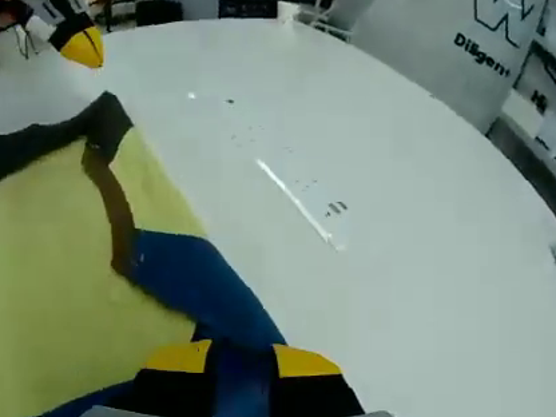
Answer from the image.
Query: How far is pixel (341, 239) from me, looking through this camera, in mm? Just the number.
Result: 242
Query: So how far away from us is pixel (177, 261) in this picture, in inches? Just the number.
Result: 7.2
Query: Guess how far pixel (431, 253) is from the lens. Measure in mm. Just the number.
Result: 258
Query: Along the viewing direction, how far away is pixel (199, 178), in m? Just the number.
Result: 0.251
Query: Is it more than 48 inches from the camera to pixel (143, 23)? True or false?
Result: True
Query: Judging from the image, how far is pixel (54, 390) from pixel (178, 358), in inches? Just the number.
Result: 4.7
